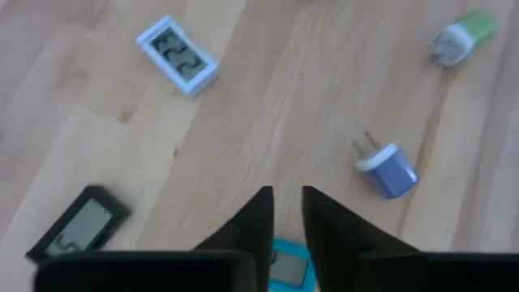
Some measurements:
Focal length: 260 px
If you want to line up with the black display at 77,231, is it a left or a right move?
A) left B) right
A)
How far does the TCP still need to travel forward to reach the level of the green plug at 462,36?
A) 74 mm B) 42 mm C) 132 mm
C)
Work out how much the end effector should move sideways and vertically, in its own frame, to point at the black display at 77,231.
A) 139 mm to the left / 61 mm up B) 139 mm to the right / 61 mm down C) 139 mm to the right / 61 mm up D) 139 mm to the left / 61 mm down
D)
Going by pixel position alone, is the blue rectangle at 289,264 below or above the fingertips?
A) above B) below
B)
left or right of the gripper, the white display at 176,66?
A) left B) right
A)
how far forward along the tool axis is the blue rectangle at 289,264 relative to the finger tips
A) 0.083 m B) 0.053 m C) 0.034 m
B)
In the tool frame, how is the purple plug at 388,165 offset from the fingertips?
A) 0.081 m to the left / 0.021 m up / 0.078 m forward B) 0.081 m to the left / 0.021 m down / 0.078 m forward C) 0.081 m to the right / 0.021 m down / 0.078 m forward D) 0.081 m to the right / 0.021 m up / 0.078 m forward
C)
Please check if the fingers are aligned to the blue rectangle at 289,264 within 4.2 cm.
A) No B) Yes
A)
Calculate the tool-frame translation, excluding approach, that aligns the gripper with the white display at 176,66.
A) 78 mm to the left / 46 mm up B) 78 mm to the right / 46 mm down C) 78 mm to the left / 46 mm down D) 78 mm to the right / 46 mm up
A)
